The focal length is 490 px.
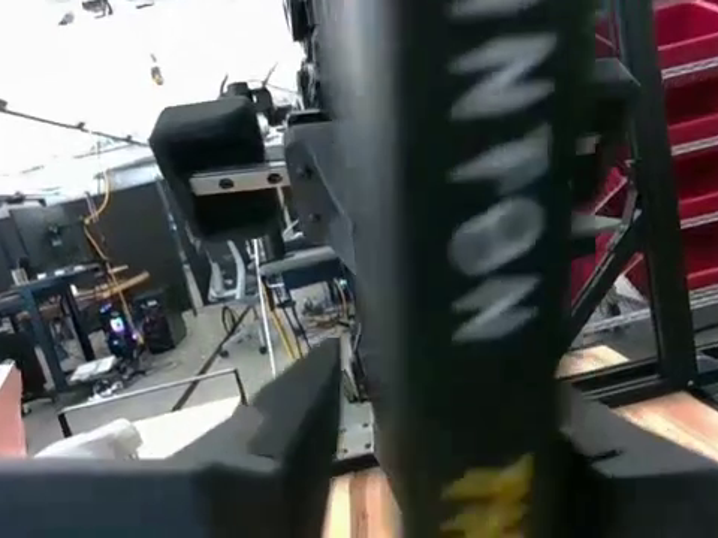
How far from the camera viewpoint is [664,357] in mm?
592

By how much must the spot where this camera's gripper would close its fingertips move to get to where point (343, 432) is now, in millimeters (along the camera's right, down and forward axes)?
(-32, 201, 544)

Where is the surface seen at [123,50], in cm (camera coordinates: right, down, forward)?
(-193.0, -179.6, 396.2)

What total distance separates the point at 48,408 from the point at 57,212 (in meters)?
1.419

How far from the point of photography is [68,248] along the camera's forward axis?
363.0cm

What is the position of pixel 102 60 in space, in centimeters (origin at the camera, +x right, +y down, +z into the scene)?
(-208.2, -169.4, 392.2)

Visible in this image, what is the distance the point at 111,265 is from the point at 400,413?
419.6 centimetres

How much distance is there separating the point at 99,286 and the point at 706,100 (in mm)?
3992

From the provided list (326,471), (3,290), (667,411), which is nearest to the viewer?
(326,471)

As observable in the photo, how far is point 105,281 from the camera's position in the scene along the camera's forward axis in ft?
12.311

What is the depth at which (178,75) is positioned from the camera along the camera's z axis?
4.127 m

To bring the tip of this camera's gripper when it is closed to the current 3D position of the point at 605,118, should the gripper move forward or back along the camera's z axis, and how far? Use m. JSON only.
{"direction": "forward", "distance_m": 0.080}

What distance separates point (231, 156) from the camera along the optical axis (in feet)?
0.651

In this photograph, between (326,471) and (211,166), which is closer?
(326,471)

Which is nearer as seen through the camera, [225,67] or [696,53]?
[696,53]

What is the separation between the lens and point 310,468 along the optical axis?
0.071 meters

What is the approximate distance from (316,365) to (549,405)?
0.043 meters

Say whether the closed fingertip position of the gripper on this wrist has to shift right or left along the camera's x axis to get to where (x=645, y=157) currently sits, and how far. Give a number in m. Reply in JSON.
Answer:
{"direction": "right", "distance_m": 0.310}

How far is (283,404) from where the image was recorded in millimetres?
72

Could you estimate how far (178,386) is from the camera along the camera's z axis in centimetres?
325.8

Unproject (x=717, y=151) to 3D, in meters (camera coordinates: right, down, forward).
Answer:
(1.597, -0.523, 2.137)

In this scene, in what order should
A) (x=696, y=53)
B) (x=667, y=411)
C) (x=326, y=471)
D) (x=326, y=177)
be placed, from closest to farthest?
1. (x=326, y=471)
2. (x=326, y=177)
3. (x=667, y=411)
4. (x=696, y=53)

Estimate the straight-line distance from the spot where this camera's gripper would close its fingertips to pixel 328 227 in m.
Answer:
0.097

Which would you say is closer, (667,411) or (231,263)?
(667,411)

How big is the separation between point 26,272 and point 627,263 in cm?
399.7

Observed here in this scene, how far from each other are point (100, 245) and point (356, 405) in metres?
3.653

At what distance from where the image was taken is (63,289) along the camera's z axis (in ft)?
11.629
